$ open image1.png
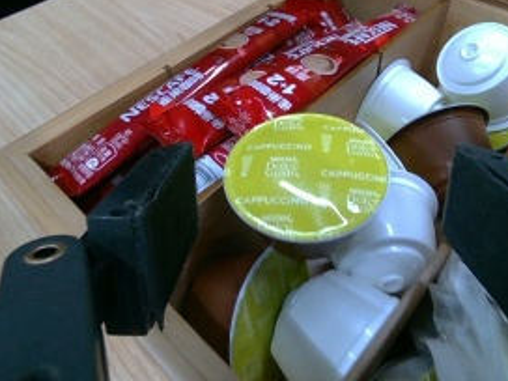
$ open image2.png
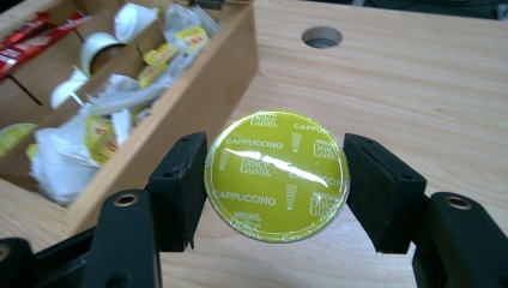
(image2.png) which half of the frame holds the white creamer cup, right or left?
left
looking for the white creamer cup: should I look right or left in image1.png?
right
